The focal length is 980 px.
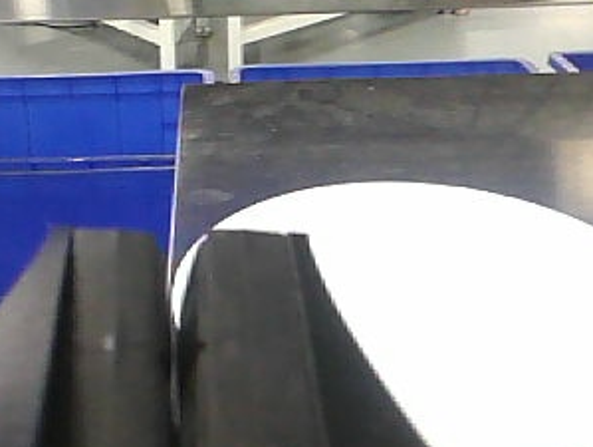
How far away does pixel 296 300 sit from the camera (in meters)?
0.099

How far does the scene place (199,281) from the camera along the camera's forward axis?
0.101m

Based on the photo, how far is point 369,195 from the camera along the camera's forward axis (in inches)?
18.09

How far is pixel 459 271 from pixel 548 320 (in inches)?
1.75

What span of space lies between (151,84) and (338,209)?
1023 mm

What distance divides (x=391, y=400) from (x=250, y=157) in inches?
17.69

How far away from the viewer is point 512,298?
1.379ft

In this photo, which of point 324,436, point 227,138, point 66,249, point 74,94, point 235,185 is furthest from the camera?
point 74,94

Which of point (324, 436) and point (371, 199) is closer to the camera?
point (324, 436)

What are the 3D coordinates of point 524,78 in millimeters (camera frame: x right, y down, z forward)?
(143, -93, 645)

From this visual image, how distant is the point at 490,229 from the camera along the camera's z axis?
1.473 feet

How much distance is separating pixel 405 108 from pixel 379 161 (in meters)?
0.076

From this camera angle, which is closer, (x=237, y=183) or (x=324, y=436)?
(x=324, y=436)

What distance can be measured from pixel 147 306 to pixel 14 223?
43.40 inches

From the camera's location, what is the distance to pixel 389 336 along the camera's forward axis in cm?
39.9

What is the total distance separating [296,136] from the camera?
1.858 feet

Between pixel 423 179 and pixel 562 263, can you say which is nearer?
pixel 562 263

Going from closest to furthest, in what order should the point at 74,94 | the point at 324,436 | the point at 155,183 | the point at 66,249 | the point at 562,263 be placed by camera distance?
1. the point at 324,436
2. the point at 66,249
3. the point at 562,263
4. the point at 155,183
5. the point at 74,94

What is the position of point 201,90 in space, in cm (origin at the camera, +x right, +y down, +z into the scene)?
(-6.0, -8.4, 62.5)

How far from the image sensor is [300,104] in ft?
1.984

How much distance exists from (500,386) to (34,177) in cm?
85.2

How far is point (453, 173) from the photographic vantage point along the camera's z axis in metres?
0.529

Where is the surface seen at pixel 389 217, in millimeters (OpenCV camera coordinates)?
(41, -3, 457)
